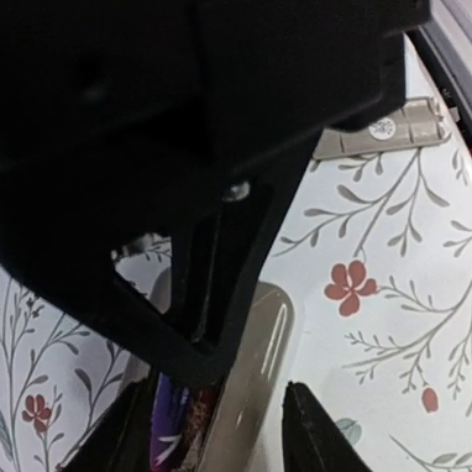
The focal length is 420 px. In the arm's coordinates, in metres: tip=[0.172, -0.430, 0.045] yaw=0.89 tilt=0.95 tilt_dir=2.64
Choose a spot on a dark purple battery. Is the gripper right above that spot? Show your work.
Dark purple battery: at (171, 408)
Where the gripper would land: (239, 398)
Gap right in the picture: about -0.017 m
Gap up in the picture: about -0.003 m
Picture right, in the arm's axes = (cos(yaw), sin(yaw)) = (cos(0.89), sin(0.89)) = (0.629, 0.777)
Picture up, in the arm's axes = (-sin(yaw), cos(yaw)) = (-0.777, 0.629)
Move = gap right * picture right + gap up * picture up = -0.017 * (0.629, 0.777) + (-0.003) * (-0.777, 0.629) = (-0.008, -0.015) m
Goal = tip + move = (0.172, -0.430) + (-0.008, -0.015) = (0.164, -0.445) m
Length of the move = sqrt((-0.008)^2 + (-0.015)^2) = 0.017 m
Lined up (within 0.02 m)? 0.017 < 0.02, so yes
